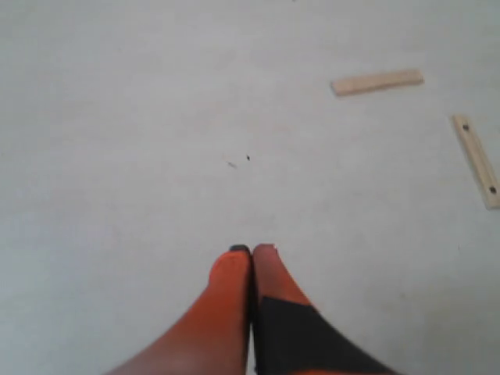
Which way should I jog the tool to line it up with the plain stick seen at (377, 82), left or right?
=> The plain stick seen at (377, 82)? right.
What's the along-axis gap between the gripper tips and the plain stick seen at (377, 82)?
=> Roughly 33.5cm.
